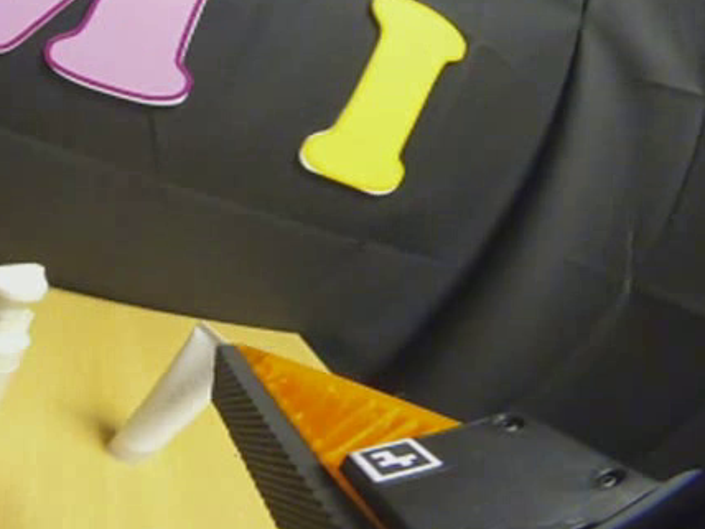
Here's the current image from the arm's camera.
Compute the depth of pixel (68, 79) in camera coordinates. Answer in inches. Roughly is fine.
16

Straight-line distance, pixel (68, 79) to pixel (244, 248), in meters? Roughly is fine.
0.31

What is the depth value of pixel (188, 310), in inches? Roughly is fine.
26

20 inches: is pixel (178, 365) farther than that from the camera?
No.

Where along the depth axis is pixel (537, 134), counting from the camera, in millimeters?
828

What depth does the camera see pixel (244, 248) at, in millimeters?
630

